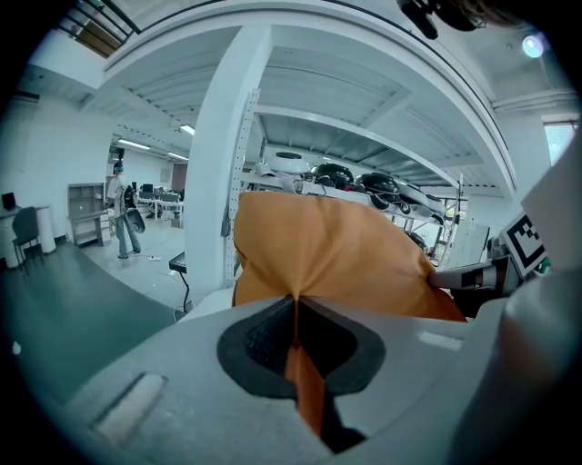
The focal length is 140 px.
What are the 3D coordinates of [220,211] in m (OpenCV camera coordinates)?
(-0.401, -0.097, 0.698)

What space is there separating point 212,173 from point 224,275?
2.079 ft

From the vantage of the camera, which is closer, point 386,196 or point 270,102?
point 386,196

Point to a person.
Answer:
(121, 213)

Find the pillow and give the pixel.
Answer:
[336,258]

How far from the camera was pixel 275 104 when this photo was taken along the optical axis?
5.682ft

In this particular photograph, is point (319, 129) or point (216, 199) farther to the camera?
point (319, 129)

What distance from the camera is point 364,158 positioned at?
1123 millimetres

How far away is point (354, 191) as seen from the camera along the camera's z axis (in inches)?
31.33

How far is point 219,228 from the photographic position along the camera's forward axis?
0.717m

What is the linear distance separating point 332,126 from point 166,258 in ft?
10.229

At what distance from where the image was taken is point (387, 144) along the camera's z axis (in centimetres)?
70.7

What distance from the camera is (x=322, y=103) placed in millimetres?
1564

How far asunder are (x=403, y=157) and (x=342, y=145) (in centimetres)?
48.7

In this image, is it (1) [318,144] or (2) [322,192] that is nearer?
(2) [322,192]

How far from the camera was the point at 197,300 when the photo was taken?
765 mm

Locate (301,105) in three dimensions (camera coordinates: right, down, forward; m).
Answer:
(0.115, -1.896, 1.701)

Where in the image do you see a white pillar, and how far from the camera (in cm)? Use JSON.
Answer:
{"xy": [224, 173], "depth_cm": 64.7}

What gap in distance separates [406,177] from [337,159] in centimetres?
81.6

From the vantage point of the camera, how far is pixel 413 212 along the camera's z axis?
799 millimetres
